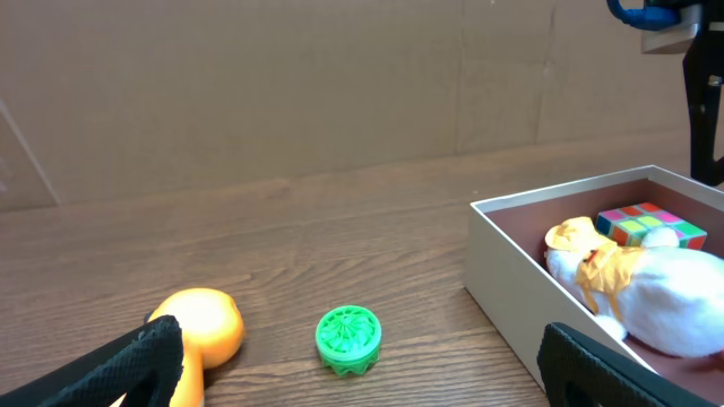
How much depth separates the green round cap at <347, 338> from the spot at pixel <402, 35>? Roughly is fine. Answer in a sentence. Taking the green round cap at <347, 338> as the reference, the spot at pixel <402, 35> is farther away by 245 millimeters.
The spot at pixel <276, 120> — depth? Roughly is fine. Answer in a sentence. The spot at pixel <276, 120> appears at a camera distance of 553 millimeters.
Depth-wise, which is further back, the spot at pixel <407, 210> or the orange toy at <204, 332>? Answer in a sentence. Measured from the camera, the farther of the spot at pixel <407, 210> and the orange toy at <204, 332> is the spot at pixel <407, 210>.
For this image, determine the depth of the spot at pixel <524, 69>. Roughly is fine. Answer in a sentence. The spot at pixel <524, 69> has a depth from the camera of 573 millimeters.
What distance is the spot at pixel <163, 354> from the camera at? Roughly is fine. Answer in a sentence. From where the picture was taken, the spot at pixel <163, 354> is about 86 millimeters away.
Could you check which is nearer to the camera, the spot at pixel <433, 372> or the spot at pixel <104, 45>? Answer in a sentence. Of the spot at pixel <433, 372> and the spot at pixel <104, 45>, the one in front from the camera's view is the spot at pixel <433, 372>.
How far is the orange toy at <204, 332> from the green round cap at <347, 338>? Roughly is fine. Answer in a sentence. The vector from the orange toy at <204, 332> to the green round cap at <347, 338> has a length of 104 millimeters.
